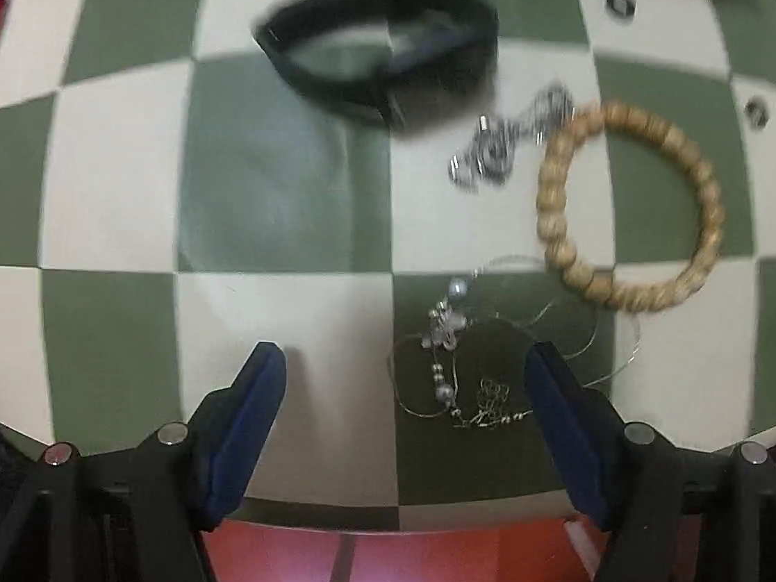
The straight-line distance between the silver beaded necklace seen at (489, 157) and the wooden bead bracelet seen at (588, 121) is 39 mm.
